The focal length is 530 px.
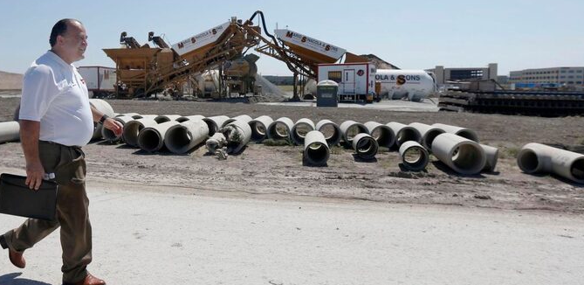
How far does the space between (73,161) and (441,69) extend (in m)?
76.9

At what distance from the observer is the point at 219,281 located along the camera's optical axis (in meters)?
4.09

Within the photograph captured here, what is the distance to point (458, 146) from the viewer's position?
1043 cm

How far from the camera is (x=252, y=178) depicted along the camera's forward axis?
9.27 metres

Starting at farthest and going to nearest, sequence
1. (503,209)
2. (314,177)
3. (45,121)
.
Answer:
(314,177), (503,209), (45,121)

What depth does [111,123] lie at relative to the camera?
4.23 metres

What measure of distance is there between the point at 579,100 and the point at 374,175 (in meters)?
17.2

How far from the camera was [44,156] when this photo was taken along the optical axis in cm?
357

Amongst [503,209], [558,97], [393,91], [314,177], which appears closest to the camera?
[503,209]

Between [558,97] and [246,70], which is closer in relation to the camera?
[558,97]

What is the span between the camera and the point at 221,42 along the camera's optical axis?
35.3 metres

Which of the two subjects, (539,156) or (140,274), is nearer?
(140,274)

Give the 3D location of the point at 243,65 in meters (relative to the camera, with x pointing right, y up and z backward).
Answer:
(-3.45, 5.45, -37.13)

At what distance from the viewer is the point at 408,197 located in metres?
7.97

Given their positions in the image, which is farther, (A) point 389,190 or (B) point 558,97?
(B) point 558,97

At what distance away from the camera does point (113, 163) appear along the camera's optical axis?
10656 millimetres

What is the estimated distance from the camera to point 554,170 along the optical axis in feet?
32.1

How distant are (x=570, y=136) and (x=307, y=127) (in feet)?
23.9

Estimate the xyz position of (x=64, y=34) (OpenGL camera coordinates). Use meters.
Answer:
(-1.58, 0.75, -3.63)

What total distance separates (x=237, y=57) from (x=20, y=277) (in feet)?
108

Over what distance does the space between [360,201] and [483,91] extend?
20065mm

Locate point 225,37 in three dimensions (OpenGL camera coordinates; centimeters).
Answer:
(-443, 702, -3514)

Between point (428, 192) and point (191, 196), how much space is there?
368cm
